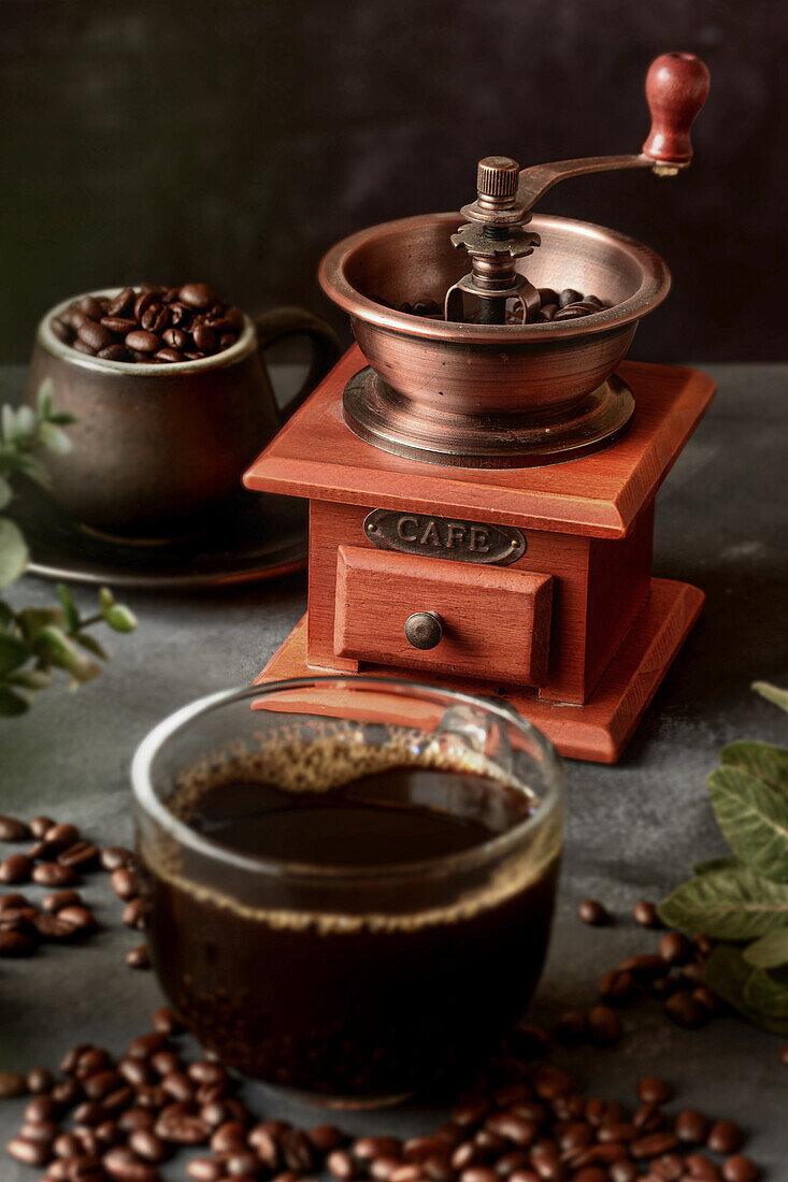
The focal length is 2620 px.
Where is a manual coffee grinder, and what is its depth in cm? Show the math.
Position in the image: (500, 456)
Endpoints: (470, 692), (659, 59)
Size in the image = √((659 − 470)² + (692 − 59)²) = 661 px
Actual size ≈ 19.2 cm
Distance from the camera = focal length × actual size ÷ size in the image = 2620 × 19.2 ÷ 661 = 76.1 cm
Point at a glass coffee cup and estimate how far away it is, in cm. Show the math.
Position in the image: (349, 879)
Endpoints: (154, 731), (519, 1011)
Size in the image = √((519 − 154)² + (1011 − 731)²) = 460 px
Actual size ≈ 10.9 cm
Distance from the camera = focal length × actual size ÷ size in the image = 2620 × 10.9 ÷ 460 = 62.1 cm
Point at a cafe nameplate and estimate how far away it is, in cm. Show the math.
Position in the image: (444, 536)
Endpoints: (364, 524), (525, 548)
Size in the image = √((525 − 364)² + (548 − 524)²) = 163 px
Actual size ≈ 4.7 cm
Distance from the camera = focal length × actual size ÷ size in the image = 2620 × 4.7 ÷ 163 = 75.5 cm
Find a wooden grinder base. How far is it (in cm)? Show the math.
Position in the image: (515, 609)
Endpoints: (245, 481), (703, 599)
Size in the image = √((703 − 245)² + (599 − 481)²) = 473 px
Actual size ≈ 13.8 cm
Distance from the camera = focal length × actual size ÷ size in the image = 2620 × 13.8 ÷ 473 = 76.4 cm
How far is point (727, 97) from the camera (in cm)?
99.4
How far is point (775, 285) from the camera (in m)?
1.048
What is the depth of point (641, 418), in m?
0.784
